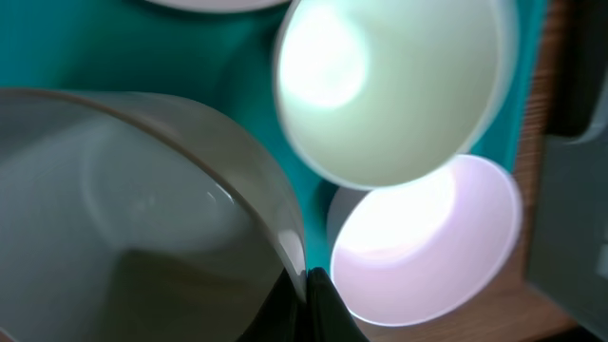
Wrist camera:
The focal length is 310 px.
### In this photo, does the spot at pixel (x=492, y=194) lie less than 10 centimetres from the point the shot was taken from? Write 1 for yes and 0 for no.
0

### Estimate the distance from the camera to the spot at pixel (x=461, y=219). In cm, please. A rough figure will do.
about 22 centimetres

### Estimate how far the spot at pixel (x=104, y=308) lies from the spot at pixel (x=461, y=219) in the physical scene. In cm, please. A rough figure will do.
about 21 centimetres

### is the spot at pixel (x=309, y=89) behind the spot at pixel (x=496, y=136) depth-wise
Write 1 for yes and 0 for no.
0

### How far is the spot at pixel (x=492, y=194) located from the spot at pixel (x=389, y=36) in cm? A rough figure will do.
about 11 centimetres

